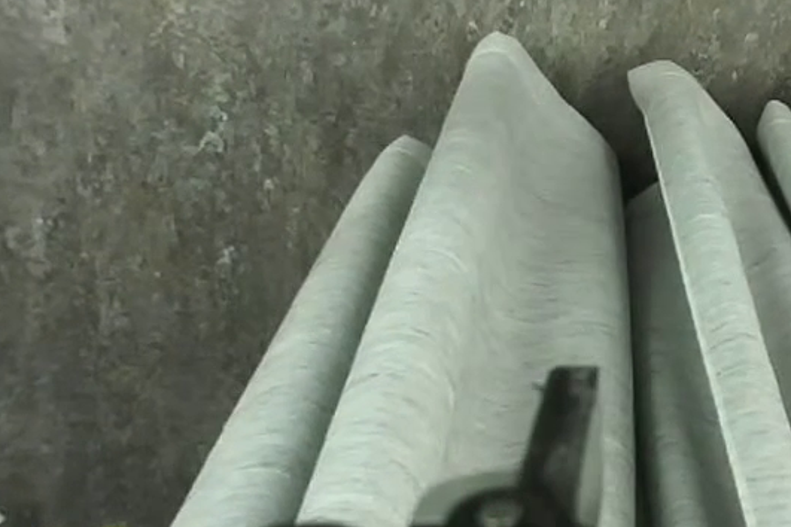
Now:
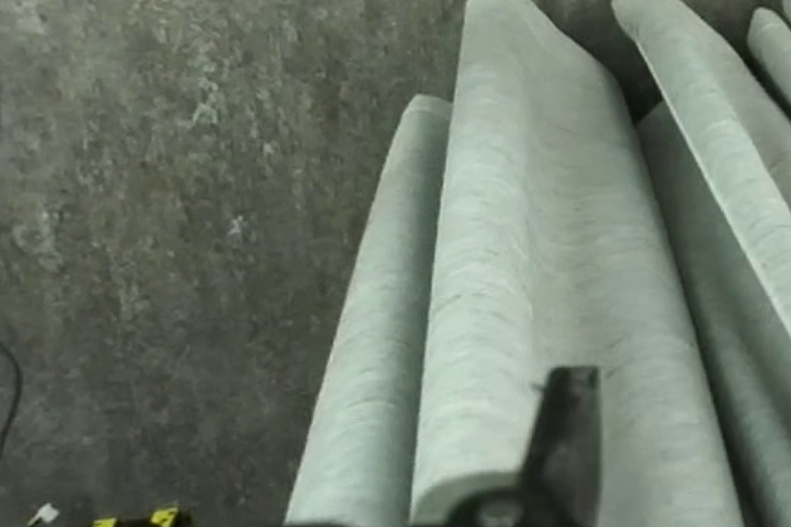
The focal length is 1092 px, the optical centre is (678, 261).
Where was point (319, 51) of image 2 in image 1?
[332, 95]
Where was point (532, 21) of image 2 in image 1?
[533, 87]
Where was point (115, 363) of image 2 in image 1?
[85, 376]
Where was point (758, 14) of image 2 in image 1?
[771, 106]
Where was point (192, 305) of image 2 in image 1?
[171, 328]
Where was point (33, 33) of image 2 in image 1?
[56, 43]
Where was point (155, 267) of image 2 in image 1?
[140, 285]
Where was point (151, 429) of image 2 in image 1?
[110, 446]
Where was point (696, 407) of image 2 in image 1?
[619, 516]
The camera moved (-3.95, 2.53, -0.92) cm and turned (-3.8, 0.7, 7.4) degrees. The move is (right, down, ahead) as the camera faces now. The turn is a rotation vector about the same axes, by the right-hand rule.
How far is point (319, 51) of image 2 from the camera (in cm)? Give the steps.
Same point in image 1: (332, 95)
Lens distortion: small
With the camera's turn undone = (332, 95) rotated by (3.8, -0.7, -7.4) degrees = (290, 67)
Parallax in x = 290 − 319 = -29 px
Pixels from centre = 290 − 678 = -388 px
Depth = (focal length × move right − pixels from centre × move ahead) / parallax = (1092 × (-3.95) − (-388) × (-0.92)) / (-29) = (-4313.4 − 356.96) / (-29) = -4670.36 / (-29) = 161.0 cm
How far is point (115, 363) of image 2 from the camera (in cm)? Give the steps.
Same point in image 1: (85, 376)
Lens distortion: small
With the camera's turn undone = (85, 376) rotated by (3.8, -0.7, -7.4) degrees = (87, 380)
Parallax in x = 87 − 115 = -28 px
Pixels from centre = 87 − 678 = -591 px
Depth = (focal length × move right − pixels from centre × move ahead) / parallax = (1092 × (-3.95) − (-591) × (-0.92)) / (-28) = (-4313.4 − 543.72) / (-28) = -4857.12 / (-28) = 173.5 cm
